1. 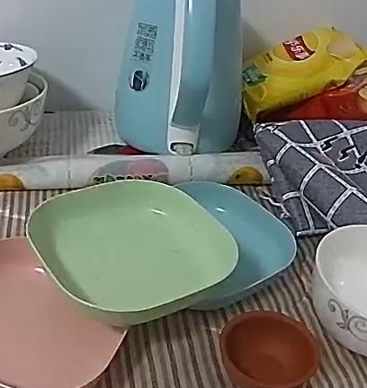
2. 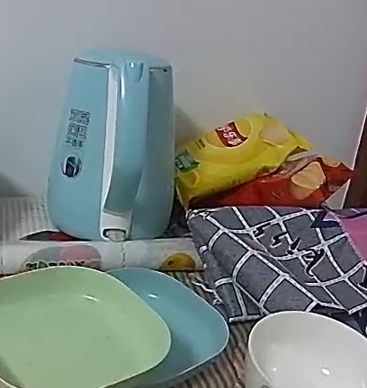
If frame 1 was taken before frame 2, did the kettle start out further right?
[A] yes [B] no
[A] yes
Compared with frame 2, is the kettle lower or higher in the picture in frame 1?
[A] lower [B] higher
[B] higher
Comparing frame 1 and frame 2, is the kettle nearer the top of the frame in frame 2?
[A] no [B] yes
[A] no
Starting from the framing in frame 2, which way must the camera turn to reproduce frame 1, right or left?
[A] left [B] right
[A] left
